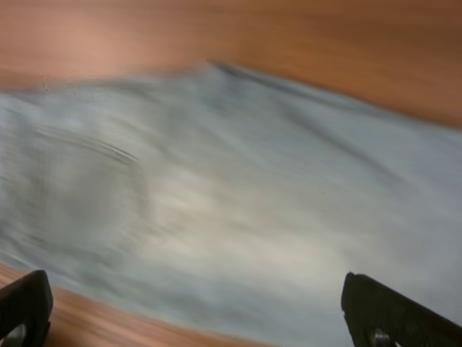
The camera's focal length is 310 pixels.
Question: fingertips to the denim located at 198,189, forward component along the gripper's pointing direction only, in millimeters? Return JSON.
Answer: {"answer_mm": 197}

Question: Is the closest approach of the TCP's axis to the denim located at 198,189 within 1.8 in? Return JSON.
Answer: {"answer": false}

